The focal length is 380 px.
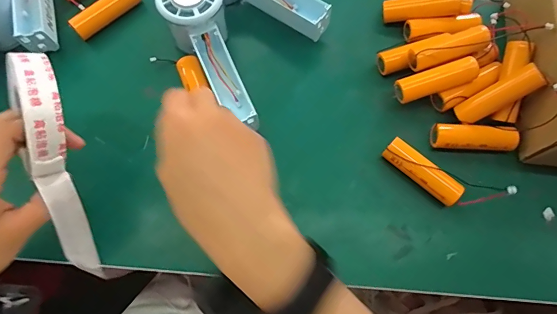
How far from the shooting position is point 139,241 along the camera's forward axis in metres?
0.34

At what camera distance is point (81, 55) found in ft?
1.23

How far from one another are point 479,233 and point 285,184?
0.17 m

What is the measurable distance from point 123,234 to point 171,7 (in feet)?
0.66

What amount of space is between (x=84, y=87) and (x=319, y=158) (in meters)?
0.23

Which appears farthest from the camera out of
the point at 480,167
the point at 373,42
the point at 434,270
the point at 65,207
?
the point at 373,42

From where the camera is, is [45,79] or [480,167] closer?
[45,79]

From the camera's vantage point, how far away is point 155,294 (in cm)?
48.5

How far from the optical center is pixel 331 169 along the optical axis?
340 mm

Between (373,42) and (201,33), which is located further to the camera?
(373,42)

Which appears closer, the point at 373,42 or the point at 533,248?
the point at 533,248

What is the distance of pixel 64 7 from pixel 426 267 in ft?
1.43

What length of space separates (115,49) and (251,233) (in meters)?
0.26

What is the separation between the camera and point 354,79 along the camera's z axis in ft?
1.21

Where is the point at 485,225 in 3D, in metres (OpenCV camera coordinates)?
(0.179, 0.059, 0.326)

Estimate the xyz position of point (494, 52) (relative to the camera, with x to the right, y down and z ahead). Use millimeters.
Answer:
(204, -99, 352)

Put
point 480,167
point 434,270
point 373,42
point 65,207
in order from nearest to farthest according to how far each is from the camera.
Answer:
point 65,207 < point 434,270 < point 480,167 < point 373,42

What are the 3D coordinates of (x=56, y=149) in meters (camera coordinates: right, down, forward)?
(-0.144, -0.005, 0.252)

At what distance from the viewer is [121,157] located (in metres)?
0.35

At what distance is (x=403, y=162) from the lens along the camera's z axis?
0.33 meters

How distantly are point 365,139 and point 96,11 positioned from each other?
0.942 feet

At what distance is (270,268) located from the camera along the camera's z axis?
218 millimetres

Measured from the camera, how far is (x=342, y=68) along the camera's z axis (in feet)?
1.21
